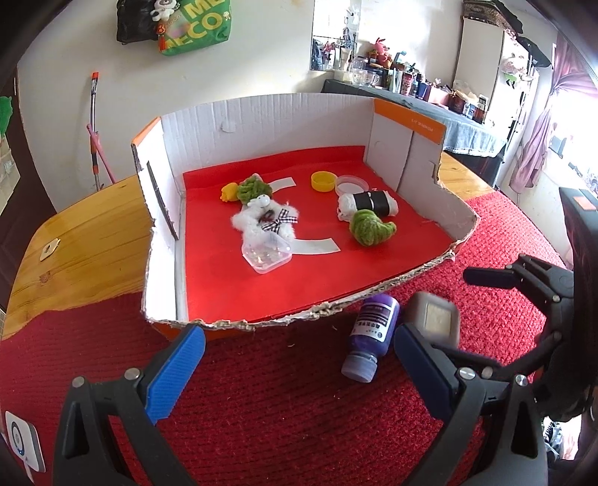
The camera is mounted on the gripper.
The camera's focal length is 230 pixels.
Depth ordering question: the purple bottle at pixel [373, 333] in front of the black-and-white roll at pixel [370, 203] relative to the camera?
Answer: Yes.
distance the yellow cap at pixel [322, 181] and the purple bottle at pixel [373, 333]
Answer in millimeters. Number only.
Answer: 203
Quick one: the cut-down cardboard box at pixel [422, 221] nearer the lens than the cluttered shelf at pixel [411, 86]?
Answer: Yes.
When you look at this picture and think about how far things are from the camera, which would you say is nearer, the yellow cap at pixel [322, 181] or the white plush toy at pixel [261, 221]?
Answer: white plush toy
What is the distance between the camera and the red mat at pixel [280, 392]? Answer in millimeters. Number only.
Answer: 127
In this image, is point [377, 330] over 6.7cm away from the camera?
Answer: Yes.
